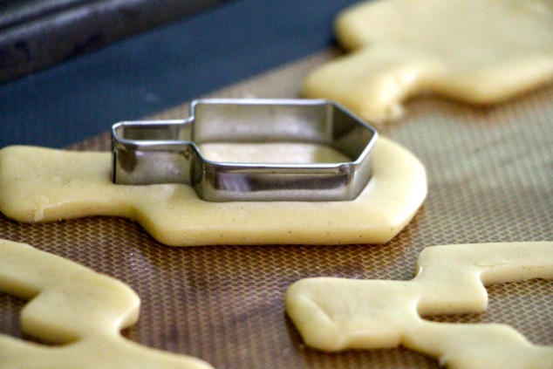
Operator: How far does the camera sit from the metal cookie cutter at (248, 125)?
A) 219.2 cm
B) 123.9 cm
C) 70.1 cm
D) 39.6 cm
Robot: D
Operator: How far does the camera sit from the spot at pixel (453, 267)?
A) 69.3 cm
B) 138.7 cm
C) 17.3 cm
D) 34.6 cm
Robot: D
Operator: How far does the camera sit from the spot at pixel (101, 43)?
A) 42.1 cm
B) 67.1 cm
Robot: A
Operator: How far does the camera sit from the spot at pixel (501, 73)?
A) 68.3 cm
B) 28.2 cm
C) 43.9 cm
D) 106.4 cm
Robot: C
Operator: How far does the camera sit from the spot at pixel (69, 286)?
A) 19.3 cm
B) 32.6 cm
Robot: B
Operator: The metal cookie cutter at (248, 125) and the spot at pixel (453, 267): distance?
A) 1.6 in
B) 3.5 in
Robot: B
